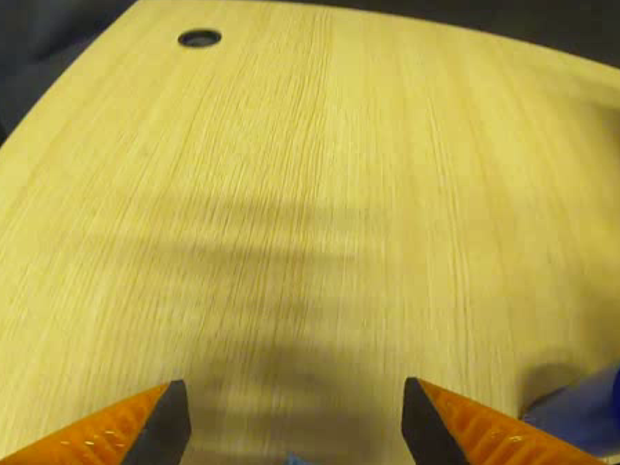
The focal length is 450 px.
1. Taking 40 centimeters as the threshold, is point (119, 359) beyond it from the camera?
No.
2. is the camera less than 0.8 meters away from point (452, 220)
Yes.
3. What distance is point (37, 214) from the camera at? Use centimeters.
26.9 centimeters.
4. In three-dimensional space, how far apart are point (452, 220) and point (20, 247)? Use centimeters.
30.5 centimeters.
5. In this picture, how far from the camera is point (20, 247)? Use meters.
0.251 meters.
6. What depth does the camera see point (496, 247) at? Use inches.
11.7 inches.
